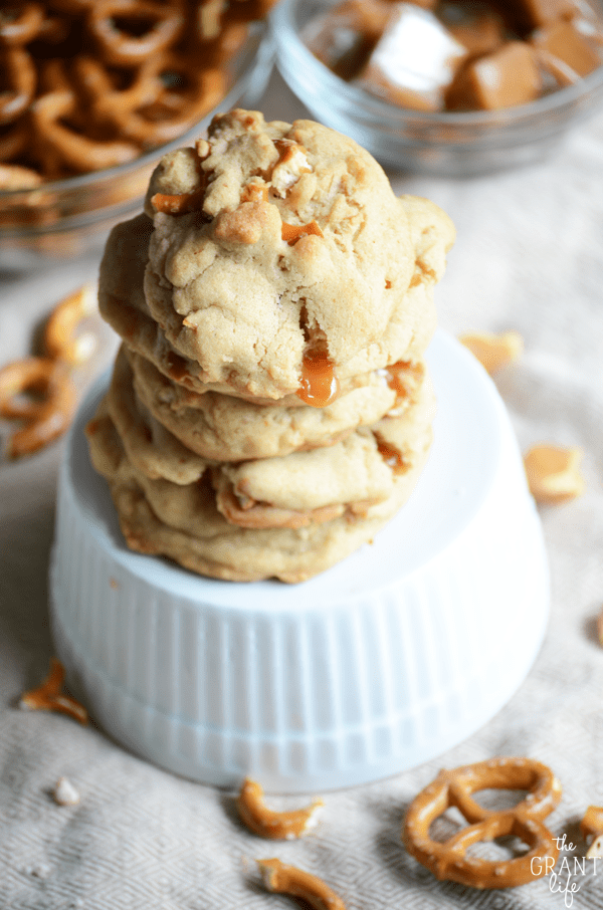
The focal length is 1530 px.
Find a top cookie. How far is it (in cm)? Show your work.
Pixel: (274, 252)
Opposite edges: (211, 126), (341, 367)
Size in the image = √((341 - 211)² + (367 - 126)²) = 274 px
Real size ≈ 6.2 cm
Depth = focal length · real size / size in the image = 1530 · 6.2 / 274 = 34.6 cm
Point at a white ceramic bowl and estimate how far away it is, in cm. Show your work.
Pixel: (317, 634)
Opposite edges: (71, 686), (546, 561)
Size in the image = √((546 - 71)² + (686 - 561)²) = 491 px
Real size ≈ 13.1 cm
Depth = focal length · real size / size in the image = 1530 · 13.1 / 491 = 40.8 cm
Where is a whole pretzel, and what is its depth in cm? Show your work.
Pixel: (484, 822)
Opposite edges: (406, 846), (559, 800)
Size in the image = √((559 - 406)² + (846 - 800)²) = 160 px
Real size ≈ 4.2 cm
Depth = focal length · real size / size in the image = 1530 · 4.2 / 160 = 40.2 cm
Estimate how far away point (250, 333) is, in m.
0.343
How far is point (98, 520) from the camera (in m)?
0.409
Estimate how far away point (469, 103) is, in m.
0.558
